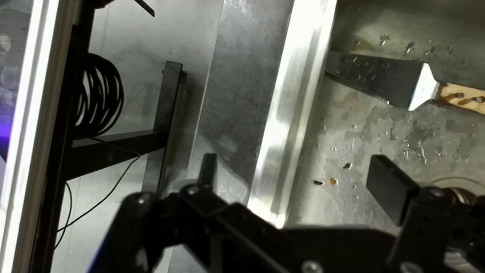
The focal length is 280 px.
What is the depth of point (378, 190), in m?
0.150
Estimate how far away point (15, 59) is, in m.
0.291
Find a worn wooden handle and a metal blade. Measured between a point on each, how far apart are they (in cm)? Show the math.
Worn wooden handle: pixel (465, 97), depth ≈ 32.8 cm
Metal blade: pixel (398, 80), depth ≈ 34.3 cm
Offset in the image plane ≈ 7.5 cm
Depth offset = 34.3 - 32.8 = 1.5 cm
Straight-line distance = sqrt(offset in the image plane^2 + depth offset^2) = sqrt(7.5^2 + 1.5^2) = 7.6 cm
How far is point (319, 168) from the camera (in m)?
0.364
